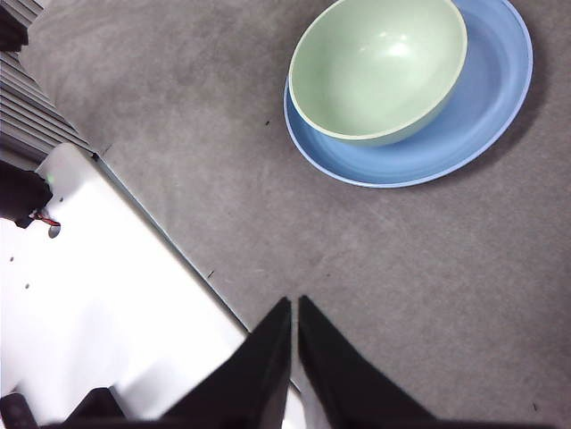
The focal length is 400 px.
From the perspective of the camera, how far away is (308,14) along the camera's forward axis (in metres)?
0.428

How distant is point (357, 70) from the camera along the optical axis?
1.227 feet

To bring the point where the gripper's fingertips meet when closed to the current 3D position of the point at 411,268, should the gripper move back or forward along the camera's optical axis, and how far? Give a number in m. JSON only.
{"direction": "forward", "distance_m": 0.185}

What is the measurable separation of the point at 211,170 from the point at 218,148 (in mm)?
24

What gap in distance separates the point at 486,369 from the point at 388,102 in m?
0.225

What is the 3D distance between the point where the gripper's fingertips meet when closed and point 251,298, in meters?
0.237

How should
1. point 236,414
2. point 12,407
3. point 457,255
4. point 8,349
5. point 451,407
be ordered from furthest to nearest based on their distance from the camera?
point 8,349 > point 12,407 > point 457,255 > point 451,407 > point 236,414

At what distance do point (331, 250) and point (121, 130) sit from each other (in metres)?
0.308

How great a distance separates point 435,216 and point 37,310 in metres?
0.428

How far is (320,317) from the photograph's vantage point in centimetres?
10.6

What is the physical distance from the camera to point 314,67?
364 mm

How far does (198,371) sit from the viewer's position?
34.9 cm

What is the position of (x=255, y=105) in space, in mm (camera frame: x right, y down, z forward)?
(-38, -111, 418)

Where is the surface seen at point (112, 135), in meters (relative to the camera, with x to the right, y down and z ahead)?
(-0.217, -0.094, 0.488)

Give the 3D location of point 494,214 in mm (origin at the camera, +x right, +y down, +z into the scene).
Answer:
(148, 1, 296)

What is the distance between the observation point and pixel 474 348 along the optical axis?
27.7 cm

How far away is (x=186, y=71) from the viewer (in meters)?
0.473

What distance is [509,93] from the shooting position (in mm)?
306

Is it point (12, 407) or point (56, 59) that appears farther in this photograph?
point (56, 59)

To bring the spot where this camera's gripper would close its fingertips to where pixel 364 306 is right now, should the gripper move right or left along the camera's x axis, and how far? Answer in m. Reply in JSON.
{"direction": "right", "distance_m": 0.055}

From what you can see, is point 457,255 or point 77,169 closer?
point 457,255

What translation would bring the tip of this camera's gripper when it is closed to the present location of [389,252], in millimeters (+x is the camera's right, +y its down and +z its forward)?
(76, 1, 196)

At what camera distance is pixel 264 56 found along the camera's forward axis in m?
0.433

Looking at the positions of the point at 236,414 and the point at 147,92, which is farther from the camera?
the point at 147,92

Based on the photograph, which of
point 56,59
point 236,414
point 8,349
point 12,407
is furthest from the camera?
point 56,59

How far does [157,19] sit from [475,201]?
1.481 ft

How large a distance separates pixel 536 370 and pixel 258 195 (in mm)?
256
